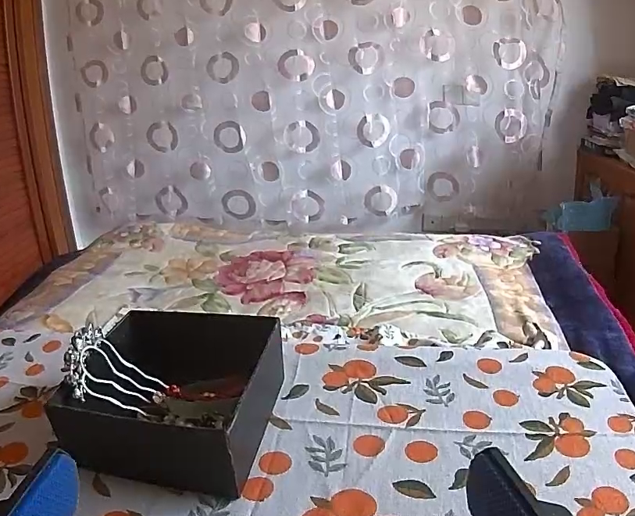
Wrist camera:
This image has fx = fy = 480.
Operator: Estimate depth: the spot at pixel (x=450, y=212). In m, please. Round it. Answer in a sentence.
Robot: The camera is 2.2 m from the spot at pixel (x=450, y=212).
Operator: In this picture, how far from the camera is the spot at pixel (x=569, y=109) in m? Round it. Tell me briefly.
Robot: Depth: 1.9 m.
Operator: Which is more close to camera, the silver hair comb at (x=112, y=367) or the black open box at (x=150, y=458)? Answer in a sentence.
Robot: That's the black open box.
